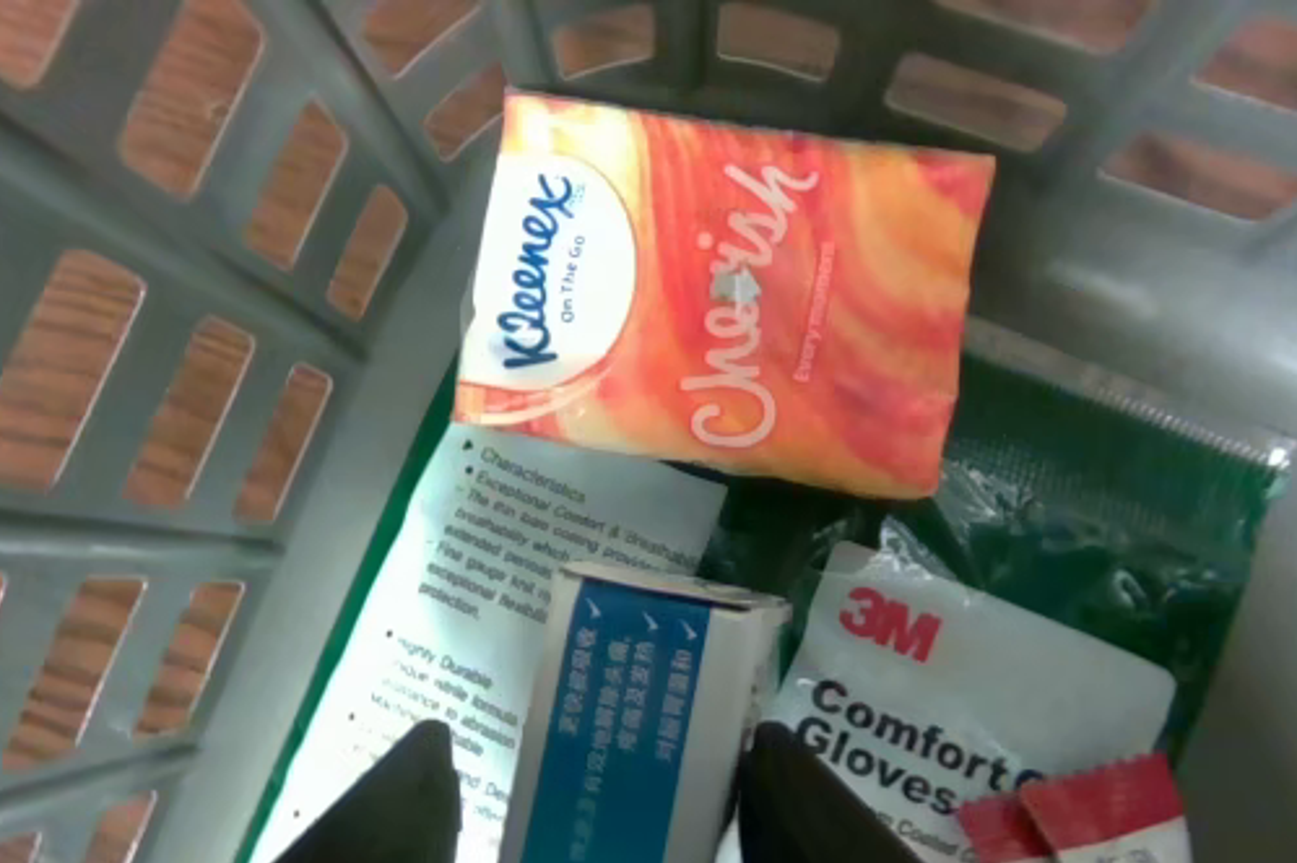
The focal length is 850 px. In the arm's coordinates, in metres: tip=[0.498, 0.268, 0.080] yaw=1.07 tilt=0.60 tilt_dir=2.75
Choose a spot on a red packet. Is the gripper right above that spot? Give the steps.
Red packet: at (1108, 814)
Where the gripper would land: (582, 767)
Offset right in the picture ≈ 0.076 m
Offset up in the picture ≈ -0.013 m
Picture right, in the arm's axes = (cos(yaw), sin(yaw)) = (cos(1.07), sin(1.07)) = (0.480, 0.877)
Picture up, in the arm's axes = (-sin(yaw), cos(yaw)) = (-0.877, 0.480)
Move = offset right × picture right + offset up × picture up = 0.076 × (0.480, 0.877) + (-0.013) × (-0.877, 0.480) = (0.048, 0.060) m
Goal = tip + move = (0.498, 0.268) + (0.048, 0.060) = (0.546, 0.328) m
Distance to move = √(0.048² + 0.060²) = 0.077 m
Lined up (within 0.02 m)? 0.077 ≥ 0.02, so no
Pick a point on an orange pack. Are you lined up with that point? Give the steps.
Orange pack: at (726, 263)
Where the gripper would land: (582, 767)
Offset right in the picture ≈ 0.018 m
Offset up in the picture ≈ 0.067 m
Picture right, in the arm's axes = (cos(yaw), sin(yaw)) = (cos(1.07), sin(1.07)) = (0.480, 0.877)
Picture up, in the arm's axes = (-sin(yaw), cos(yaw)) = (-0.877, 0.480)
Move = offset right × picture right + offset up × picture up = 0.018 × (0.480, 0.877) + 0.067 × (-0.877, 0.480) = (-0.050, 0.048) m
Goal = tip + move = (0.498, 0.268) + (-0.050, 0.048) = (0.448, 0.316) m
Distance to move = √((-0.050)² + 0.048²) = 0.069 m
Lined up (within 0.02 m)? 0.069 ≥ 0.02, so no
